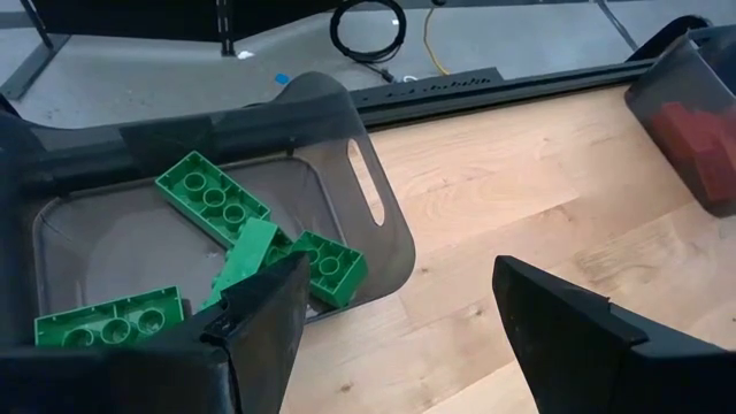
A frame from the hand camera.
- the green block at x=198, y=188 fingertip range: 0.189 m
